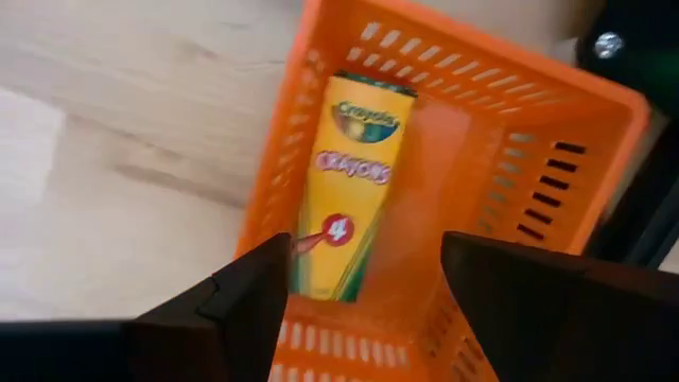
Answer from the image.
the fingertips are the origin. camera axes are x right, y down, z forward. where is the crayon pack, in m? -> (-0.006, -0.022, 0.028)
